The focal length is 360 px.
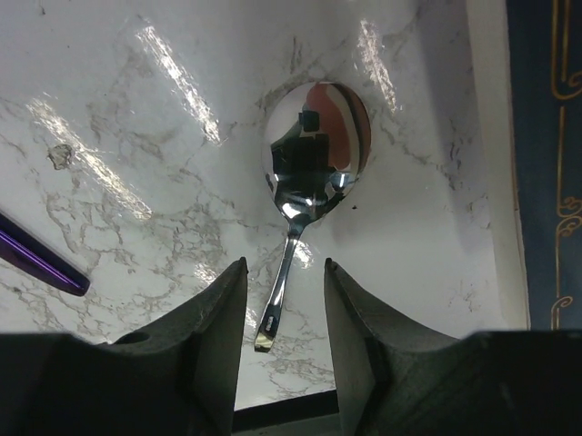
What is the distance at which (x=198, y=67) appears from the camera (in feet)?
0.36

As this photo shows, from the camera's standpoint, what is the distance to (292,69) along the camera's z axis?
0.365ft

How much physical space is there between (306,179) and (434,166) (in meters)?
0.05

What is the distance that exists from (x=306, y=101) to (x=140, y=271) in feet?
0.38

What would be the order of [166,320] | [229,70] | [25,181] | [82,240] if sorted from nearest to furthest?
[166,320] → [229,70] → [25,181] → [82,240]

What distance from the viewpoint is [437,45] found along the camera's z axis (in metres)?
0.11

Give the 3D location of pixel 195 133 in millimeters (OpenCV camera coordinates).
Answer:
(-33, -30, 125)

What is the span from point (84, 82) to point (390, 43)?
0.318 feet

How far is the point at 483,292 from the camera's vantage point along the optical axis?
0.19m

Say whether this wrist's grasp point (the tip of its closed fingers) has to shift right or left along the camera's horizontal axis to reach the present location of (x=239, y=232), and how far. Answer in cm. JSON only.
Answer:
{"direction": "left", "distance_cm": 2.0}

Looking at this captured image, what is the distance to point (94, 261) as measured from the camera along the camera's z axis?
0.549ft

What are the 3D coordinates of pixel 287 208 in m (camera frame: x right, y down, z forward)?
(-0.001, -0.004, 0.129)

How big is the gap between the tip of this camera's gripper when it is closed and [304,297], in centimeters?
4.4

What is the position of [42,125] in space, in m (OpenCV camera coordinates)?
(-0.086, -0.032, 0.122)

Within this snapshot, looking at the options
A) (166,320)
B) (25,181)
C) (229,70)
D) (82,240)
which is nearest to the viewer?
(166,320)

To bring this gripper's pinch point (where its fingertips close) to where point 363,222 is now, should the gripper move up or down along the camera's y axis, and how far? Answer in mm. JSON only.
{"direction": "up", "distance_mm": 19}

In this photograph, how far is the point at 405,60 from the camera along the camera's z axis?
110mm

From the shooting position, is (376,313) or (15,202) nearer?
(376,313)

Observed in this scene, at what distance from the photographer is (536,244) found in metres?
0.09

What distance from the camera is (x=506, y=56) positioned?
0.07 meters

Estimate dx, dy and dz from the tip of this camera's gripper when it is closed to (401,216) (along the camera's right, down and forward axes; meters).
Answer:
(0.050, -0.022, 0.002)

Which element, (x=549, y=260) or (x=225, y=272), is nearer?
(x=549, y=260)

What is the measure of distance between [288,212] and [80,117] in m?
0.08

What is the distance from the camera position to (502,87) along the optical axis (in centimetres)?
7.0

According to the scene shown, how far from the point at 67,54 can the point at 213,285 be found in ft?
0.28

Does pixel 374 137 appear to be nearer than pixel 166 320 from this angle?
No

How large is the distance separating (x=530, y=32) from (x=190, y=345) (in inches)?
3.29
